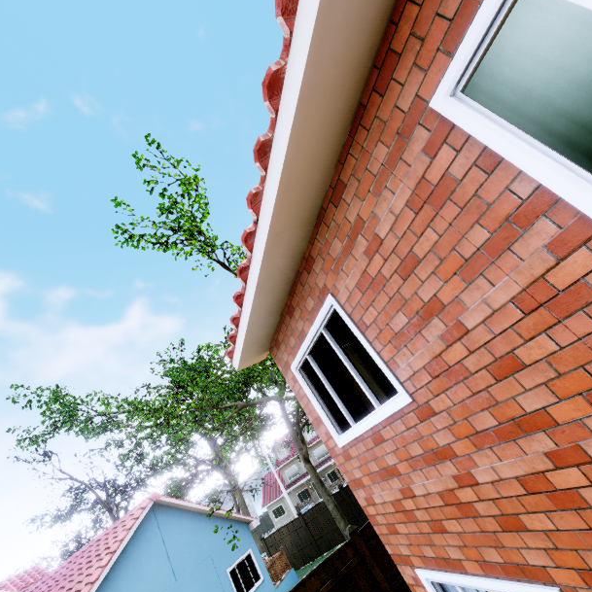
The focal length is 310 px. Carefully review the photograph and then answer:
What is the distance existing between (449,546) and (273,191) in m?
3.98

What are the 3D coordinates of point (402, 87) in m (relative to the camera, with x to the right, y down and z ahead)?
(0.74, -1.44, 2.19)

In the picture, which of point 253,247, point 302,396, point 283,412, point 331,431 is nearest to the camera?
point 253,247

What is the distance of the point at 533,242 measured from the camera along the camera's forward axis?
1.83 meters

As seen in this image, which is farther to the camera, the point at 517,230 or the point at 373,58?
the point at 373,58

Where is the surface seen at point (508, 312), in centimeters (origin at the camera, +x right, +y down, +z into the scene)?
(139, 11, 205)

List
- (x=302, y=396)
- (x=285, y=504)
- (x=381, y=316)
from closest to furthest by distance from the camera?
(x=381, y=316) < (x=302, y=396) < (x=285, y=504)

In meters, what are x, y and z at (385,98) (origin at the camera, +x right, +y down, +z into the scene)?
(0.65, -1.45, 2.32)

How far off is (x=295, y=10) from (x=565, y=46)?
5.33 feet

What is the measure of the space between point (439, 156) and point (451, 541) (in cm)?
365

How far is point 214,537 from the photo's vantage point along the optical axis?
46.8ft

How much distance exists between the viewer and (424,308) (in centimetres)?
259

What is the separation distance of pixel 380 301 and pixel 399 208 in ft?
2.92

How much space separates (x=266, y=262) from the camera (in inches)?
138

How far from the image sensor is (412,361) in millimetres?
2865

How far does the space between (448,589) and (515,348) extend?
3.57 m

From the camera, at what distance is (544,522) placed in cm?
227

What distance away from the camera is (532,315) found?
1.94m

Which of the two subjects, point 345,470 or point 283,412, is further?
point 283,412

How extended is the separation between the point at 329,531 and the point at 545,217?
22544 millimetres

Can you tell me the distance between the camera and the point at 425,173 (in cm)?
224

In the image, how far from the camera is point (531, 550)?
2.43 metres

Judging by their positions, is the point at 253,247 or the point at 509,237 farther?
the point at 253,247
